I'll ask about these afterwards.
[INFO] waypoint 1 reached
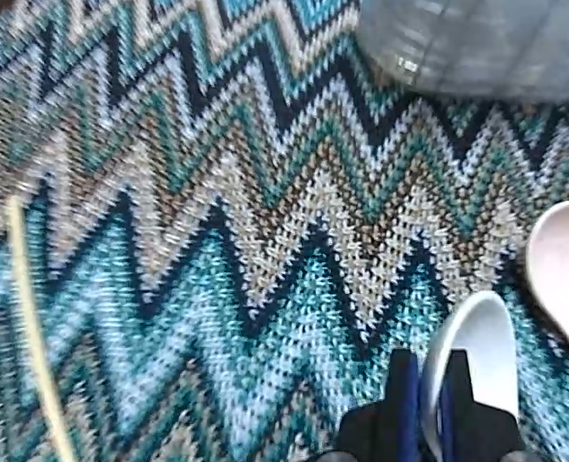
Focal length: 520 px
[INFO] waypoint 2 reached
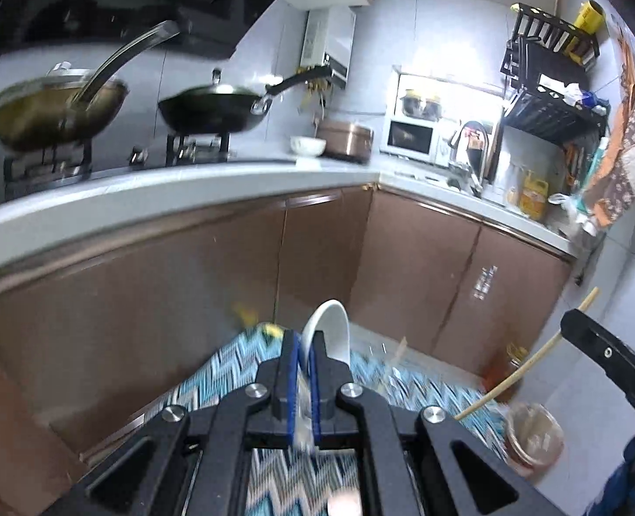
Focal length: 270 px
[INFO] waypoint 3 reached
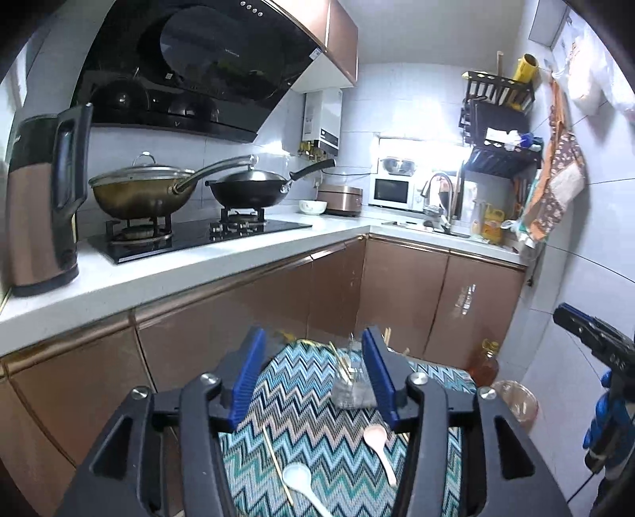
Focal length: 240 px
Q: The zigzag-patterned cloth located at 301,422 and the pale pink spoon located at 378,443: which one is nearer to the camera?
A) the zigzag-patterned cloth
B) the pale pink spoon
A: B
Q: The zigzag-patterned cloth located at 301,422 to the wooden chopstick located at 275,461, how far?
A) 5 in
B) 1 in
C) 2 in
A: A
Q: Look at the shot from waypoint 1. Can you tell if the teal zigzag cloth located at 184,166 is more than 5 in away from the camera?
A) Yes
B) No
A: A
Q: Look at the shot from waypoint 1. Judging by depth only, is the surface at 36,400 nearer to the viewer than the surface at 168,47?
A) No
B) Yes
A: B
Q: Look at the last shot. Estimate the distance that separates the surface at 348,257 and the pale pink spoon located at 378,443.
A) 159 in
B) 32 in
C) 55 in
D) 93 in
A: B
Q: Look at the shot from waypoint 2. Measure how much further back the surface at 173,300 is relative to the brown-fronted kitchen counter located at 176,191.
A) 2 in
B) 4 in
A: A
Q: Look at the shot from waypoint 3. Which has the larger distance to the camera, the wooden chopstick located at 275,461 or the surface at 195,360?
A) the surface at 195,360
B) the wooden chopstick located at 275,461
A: A
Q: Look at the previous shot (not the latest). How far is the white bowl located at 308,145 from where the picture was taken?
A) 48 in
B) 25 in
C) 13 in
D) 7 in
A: A
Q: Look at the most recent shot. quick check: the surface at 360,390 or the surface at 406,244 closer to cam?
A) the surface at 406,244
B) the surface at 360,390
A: B
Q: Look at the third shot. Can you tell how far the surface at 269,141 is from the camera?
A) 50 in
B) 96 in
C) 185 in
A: A
